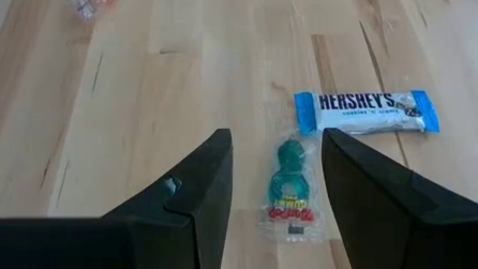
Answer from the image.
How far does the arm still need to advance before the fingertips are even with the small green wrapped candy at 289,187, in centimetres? The small green wrapped candy at 289,187: 7.8 centimetres.
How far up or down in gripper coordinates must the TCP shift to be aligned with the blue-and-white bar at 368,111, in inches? You'd move 1.6 inches down.
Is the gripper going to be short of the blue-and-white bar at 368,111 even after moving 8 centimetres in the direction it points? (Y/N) Y
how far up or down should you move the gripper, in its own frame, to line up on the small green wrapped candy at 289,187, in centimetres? You'd move 7.2 centimetres down.
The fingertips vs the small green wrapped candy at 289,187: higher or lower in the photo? The fingertips are higher in the photo.
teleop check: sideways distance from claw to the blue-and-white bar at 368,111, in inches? Approximately 2.6 inches right.
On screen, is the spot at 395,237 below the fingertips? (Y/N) Y.
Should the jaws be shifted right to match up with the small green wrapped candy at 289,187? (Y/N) Y
